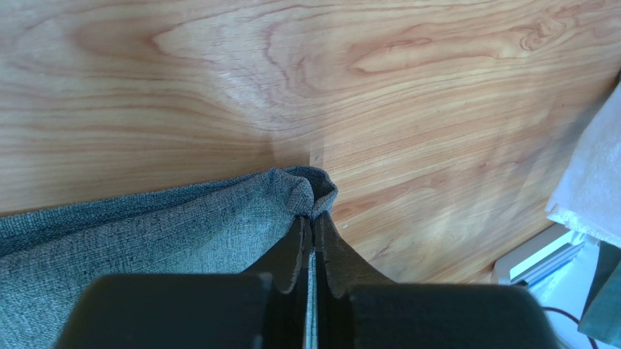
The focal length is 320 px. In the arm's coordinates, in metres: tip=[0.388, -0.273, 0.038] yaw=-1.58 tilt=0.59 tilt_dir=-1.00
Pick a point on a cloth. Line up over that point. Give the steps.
Cloth: at (145, 240)
Going straight down, the gripper lands at: (290, 189)
Offset right in the image ≈ -0.071 m
Offset up in the image ≈ 0.002 m
Image right, in the arm's axes = (cos(yaw), sin(yaw)) = (cos(-1.58), sin(-1.58)) = (-0.009, -1.000)
Image up, in the arm's axes = (-sin(yaw), cos(yaw)) = (1.000, -0.009)
Move = offset right × image right + offset up × image up = -0.071 × (-0.009, -1.000) + 0.002 × (1.000, -0.009) = (0.003, 0.071) m
New position = tip + move = (0.388, -0.273) + (0.003, 0.071) = (0.391, -0.202) m
Distance to move = √(0.003² + 0.071²) = 0.071 m
Already lined up (within 0.02 m)? 0.071 ≥ 0.02, so no
